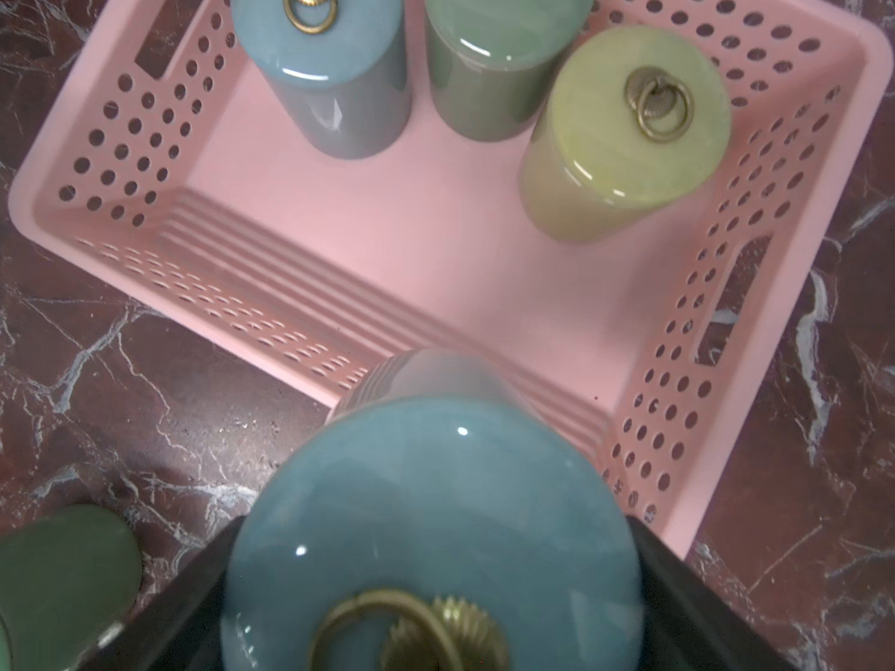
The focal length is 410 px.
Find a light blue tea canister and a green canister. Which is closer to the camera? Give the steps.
Light blue tea canister: at (436, 544), depth ≈ 6.8 cm
Green canister: at (632, 131), depth ≈ 17.1 cm
Compare the depths: 6.8 < 17.1
Answer: light blue tea canister
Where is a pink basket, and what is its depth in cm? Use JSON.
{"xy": [328, 263], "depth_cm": 26.6}
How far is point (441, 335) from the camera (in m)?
0.261
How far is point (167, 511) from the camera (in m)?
0.260
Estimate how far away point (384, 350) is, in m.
0.262
